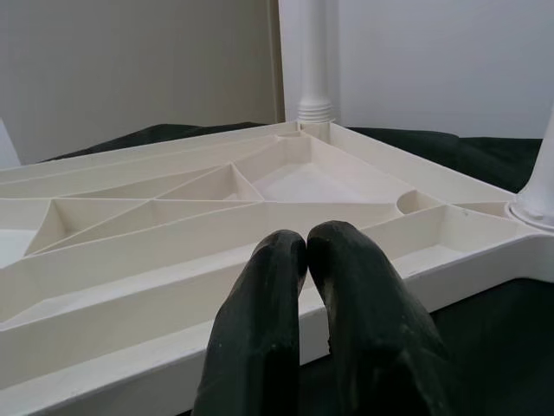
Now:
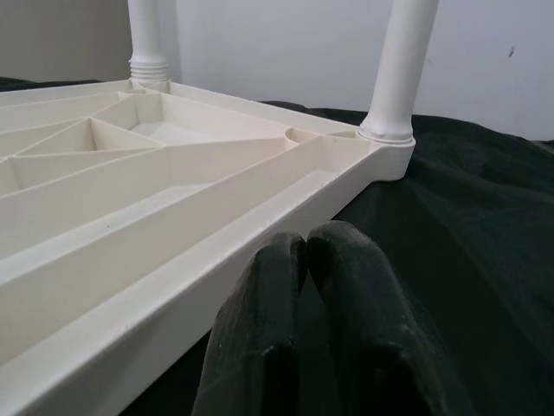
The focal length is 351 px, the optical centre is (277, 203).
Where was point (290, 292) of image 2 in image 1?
on the gripper
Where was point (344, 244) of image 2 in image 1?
on the gripper
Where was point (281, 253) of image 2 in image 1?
on the gripper
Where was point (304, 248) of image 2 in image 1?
on the gripper
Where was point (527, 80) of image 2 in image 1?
out of view
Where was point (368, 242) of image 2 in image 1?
on the gripper
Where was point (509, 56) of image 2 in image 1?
out of view
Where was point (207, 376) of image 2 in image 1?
on the gripper
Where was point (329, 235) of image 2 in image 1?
on the gripper
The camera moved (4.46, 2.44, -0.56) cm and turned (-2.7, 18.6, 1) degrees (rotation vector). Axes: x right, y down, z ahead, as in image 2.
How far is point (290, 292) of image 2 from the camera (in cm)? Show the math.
Same point in image 1: it moves with the camera, so can't triangulate
Depth by eye ≈ 6.5 cm
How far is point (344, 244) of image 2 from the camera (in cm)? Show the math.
Same point in image 1: it moves with the camera, so can't triangulate
Depth by eye ≈ 7.9 cm
